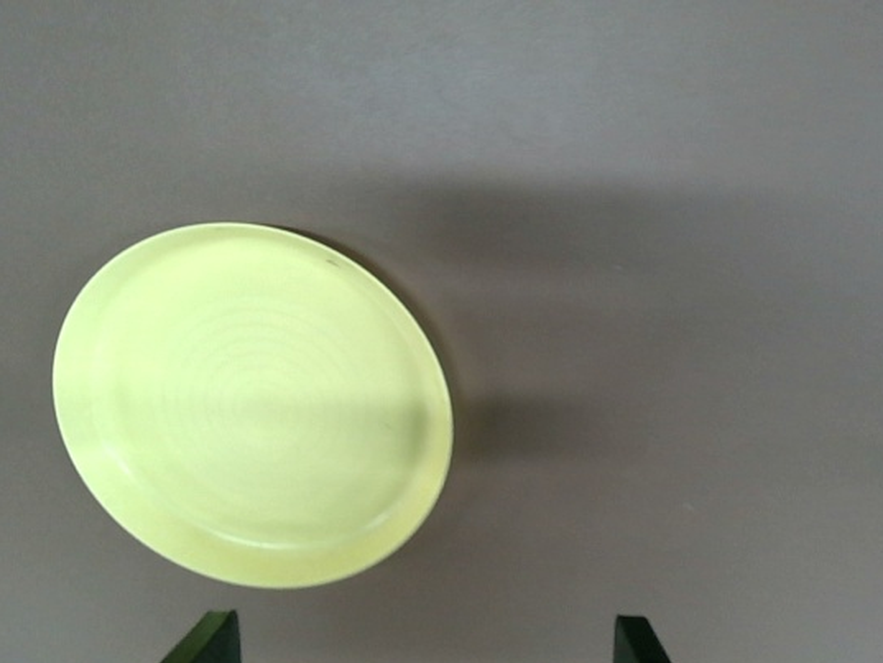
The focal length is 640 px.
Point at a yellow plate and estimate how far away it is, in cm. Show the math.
Location: (252, 403)
Edge pixels: (109, 262), (395, 548)
Apparent span = sqrt((395 - 109)^2 + (548 - 262)^2) = 404 px
Actual span ≈ 18.6 cm
Depth = focal length * actual span / apparent span = 640 * 18.6 / 404 = 29.5 cm
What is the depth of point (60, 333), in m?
0.284
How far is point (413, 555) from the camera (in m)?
0.341
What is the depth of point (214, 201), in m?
0.276
